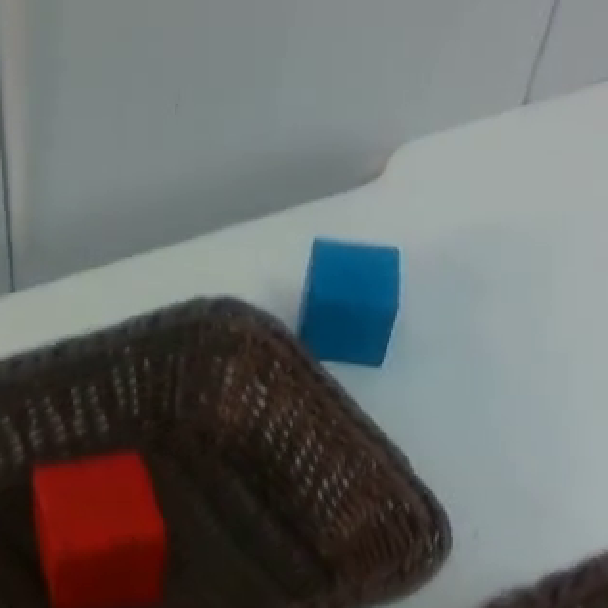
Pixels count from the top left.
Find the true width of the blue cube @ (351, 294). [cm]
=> To grasp the blue cube @ (351, 294), the gripper must open about 5.0 centimeters.
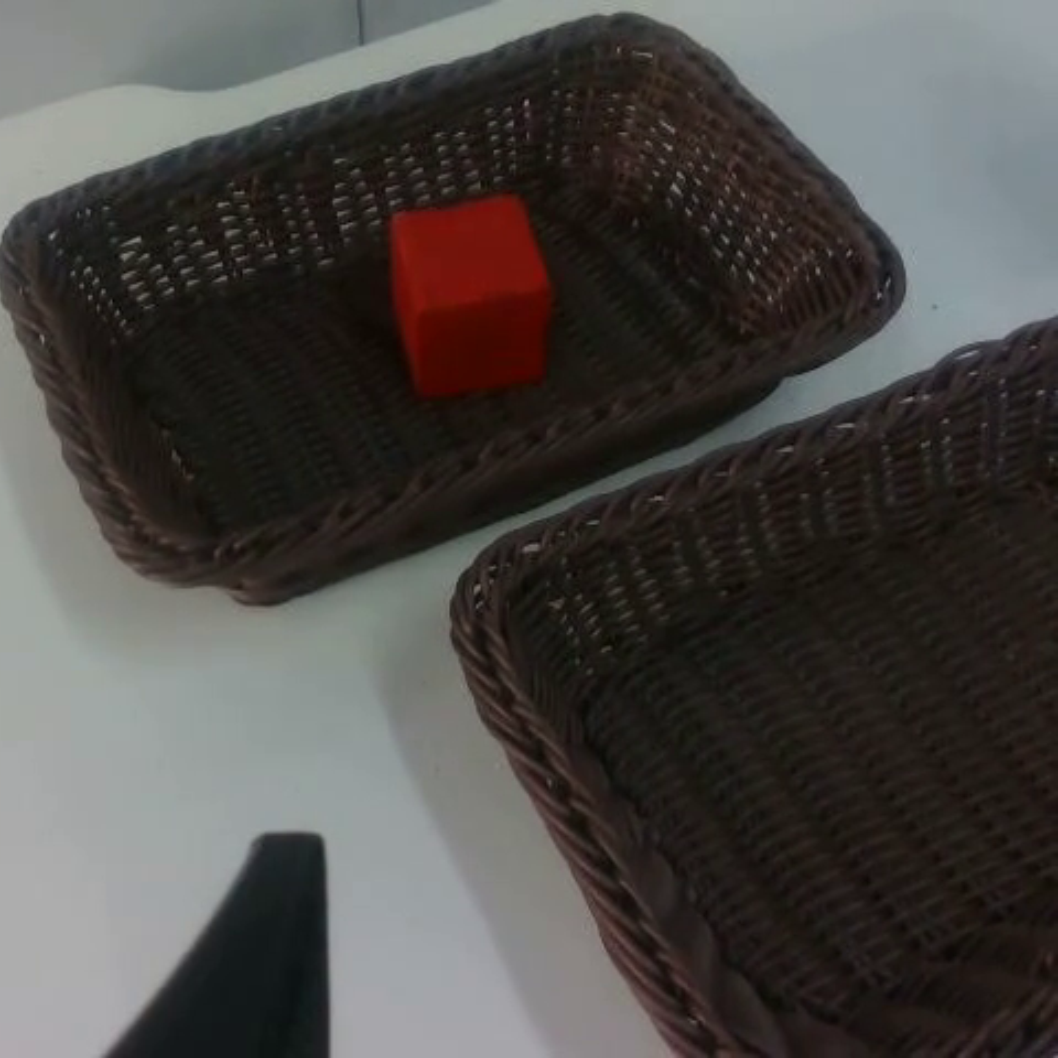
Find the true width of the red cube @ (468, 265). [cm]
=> To grasp the red cube @ (468, 265), the gripper must open about 5.4 centimeters.
